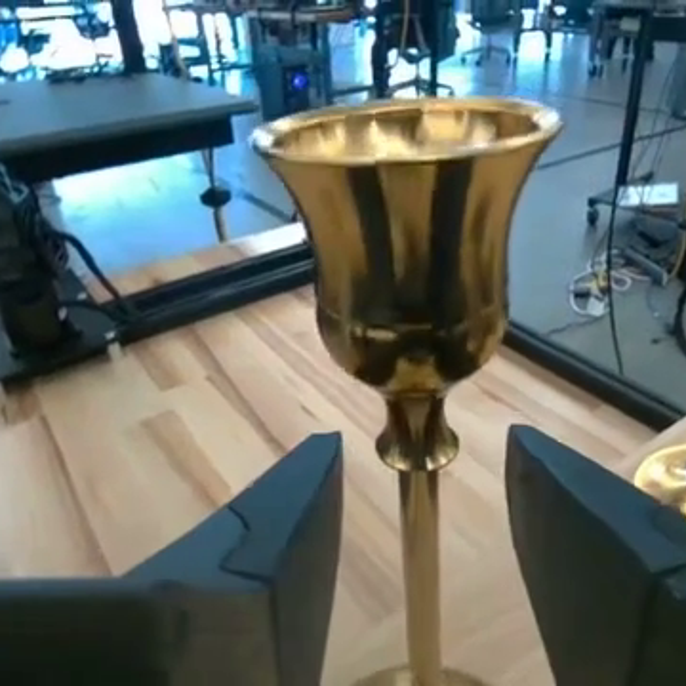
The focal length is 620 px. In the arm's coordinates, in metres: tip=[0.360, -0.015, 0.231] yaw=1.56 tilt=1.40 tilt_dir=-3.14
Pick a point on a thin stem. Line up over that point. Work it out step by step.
Thin stem: pixel (414, 555)
Spot straight below the gripper: (429, 451)
Gap right in the image ≈ -0.004 m
Gap up in the image ≈ -0.016 m
Image right, in the arm's axes = (cos(yaw), sin(yaw)) = (cos(1.56), sin(1.56)) = (0.011, 1.000)
Image up, in the arm's axes = (-sin(yaw), cos(yaw)) = (-1.000, 0.011)
Move = gap right × image right + gap up × image up = -0.004 × (0.011, 1.000) + (-0.016) × (-1.000, 0.011) = (0.016, -0.004) m
Target = tip + move = (0.360, -0.015) + (0.016, -0.004) = (0.376, -0.019) m
Length of the move = √(0.016² + (-0.004)²) = 0.016 m
Lined up before the move (within 0.02 m)? 0.016 < 0.02, so yes
